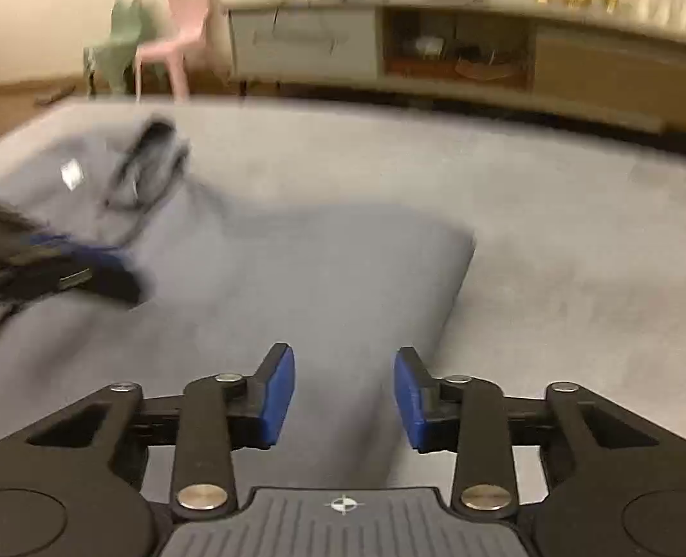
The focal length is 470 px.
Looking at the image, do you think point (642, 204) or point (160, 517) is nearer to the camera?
point (160, 517)

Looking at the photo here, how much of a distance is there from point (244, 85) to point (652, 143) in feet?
4.966

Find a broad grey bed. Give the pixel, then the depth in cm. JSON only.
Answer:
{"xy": [607, 276], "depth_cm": 28.2}

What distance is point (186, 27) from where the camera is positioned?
6.472 feet

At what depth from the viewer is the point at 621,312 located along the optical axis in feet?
0.844

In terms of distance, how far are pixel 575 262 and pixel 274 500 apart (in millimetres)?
288

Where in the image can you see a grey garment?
[286,302]

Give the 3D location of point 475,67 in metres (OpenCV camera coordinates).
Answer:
(0.423, -0.661, 1.396)

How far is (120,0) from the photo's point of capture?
6.609 ft

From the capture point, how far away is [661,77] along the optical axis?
1059mm

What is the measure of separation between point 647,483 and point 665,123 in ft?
4.833

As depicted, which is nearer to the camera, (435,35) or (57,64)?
(435,35)

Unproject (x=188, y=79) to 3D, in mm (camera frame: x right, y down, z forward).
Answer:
(-745, -945, 2108)

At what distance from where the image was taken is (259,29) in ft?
5.046

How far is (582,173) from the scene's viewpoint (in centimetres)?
38.3

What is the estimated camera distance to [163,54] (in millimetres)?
1838

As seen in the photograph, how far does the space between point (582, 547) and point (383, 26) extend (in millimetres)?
1556

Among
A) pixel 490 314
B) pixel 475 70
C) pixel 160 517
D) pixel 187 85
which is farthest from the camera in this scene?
pixel 187 85

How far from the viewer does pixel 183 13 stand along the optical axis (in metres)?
1.937
